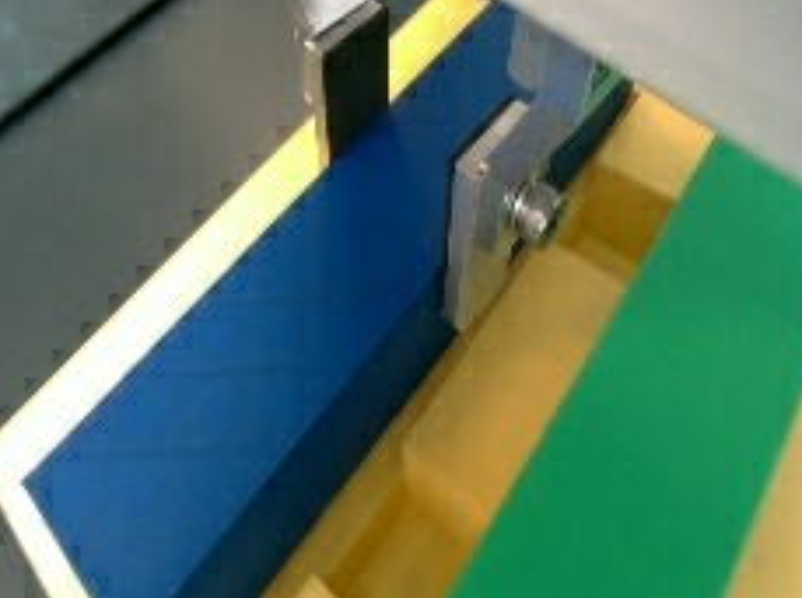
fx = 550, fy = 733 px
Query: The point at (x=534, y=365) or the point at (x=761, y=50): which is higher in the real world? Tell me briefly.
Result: It's the point at (x=761, y=50).
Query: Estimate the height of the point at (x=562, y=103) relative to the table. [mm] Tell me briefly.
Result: Its height is 107 millimetres.
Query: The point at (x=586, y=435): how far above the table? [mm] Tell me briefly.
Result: Its height is 80 millimetres.
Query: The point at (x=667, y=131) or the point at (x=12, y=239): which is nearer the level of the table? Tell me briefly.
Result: It's the point at (x=12, y=239).
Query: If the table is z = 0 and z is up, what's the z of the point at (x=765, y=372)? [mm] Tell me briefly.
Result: Its height is 80 millimetres.
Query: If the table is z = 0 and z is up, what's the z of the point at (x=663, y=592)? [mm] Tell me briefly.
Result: It's 80 millimetres up.
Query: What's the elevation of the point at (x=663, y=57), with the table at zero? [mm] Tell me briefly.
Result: Its height is 139 millimetres.
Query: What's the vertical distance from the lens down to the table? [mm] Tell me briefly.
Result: The camera is at 179 millimetres.
